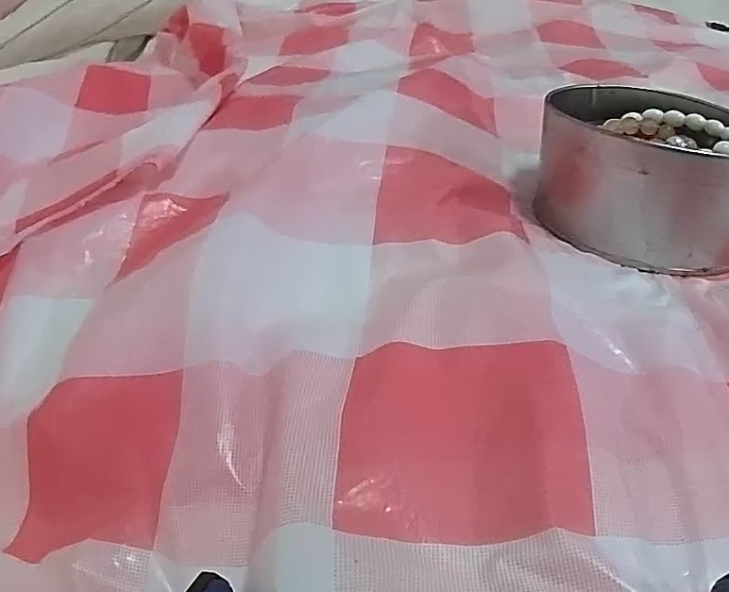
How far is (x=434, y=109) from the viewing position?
0.881ft

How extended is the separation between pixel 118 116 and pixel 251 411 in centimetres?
32.6

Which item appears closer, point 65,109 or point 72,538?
point 72,538

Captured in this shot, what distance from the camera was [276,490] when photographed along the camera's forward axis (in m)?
0.122

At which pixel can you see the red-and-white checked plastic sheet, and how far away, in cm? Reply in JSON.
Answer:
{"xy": [455, 446], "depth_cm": 12.5}

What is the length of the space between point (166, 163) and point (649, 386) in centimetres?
21.4

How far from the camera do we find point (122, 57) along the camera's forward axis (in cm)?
60.3

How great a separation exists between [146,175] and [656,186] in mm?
205

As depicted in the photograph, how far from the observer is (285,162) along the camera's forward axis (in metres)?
0.226

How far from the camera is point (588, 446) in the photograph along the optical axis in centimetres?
12.0

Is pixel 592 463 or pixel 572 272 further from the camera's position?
pixel 572 272

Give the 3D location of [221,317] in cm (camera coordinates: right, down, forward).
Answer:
(-4.2, 0.5, 16.8)

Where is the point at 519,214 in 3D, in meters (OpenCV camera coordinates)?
(0.060, -0.033, 0.224)

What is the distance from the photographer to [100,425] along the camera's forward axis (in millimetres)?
149

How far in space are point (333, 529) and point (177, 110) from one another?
252 mm

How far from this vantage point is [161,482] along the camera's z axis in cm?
13.2

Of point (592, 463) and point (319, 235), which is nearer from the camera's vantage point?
point (592, 463)

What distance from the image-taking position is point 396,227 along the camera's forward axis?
19.9cm
